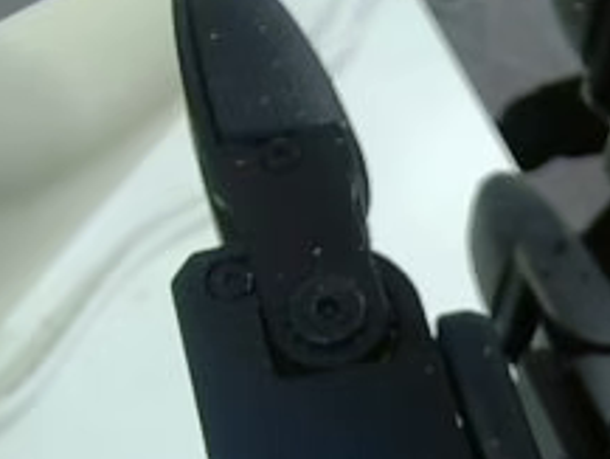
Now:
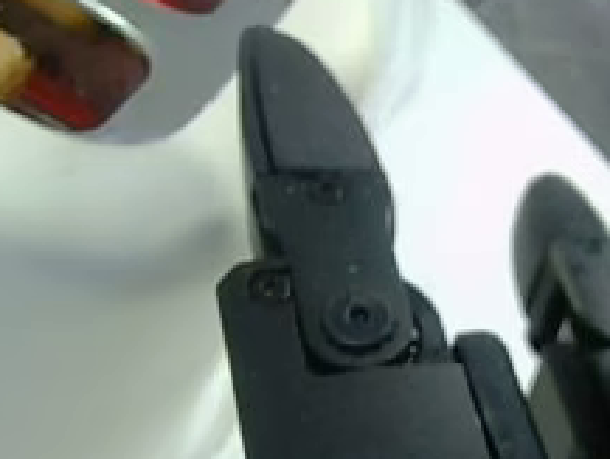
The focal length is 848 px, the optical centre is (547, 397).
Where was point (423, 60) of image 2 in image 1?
[363, 32]
